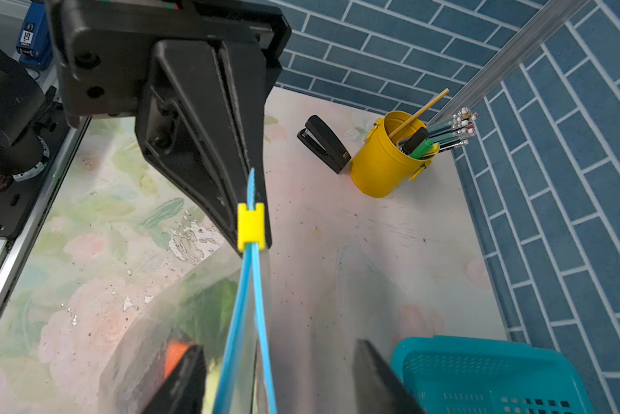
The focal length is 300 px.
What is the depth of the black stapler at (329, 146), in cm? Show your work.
True size ≈ 9.9 cm
Edge pixels: (305, 124), (347, 163)
Size in the image = √((347 - 305)² + (163 - 124)²) = 57 px
Distance from the camera = focal length · true size / size in the image = 300 · 9.9 / 57 = 52.1 cm
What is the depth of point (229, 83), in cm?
11.4
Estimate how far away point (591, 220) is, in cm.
43.1
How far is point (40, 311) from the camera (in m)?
0.334
